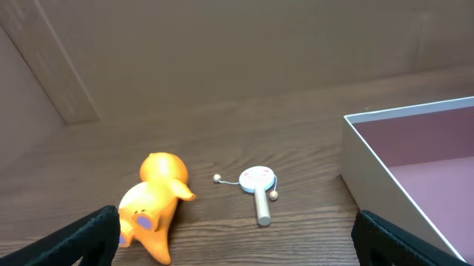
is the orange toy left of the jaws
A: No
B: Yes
B
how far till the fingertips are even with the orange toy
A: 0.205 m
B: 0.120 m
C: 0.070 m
B
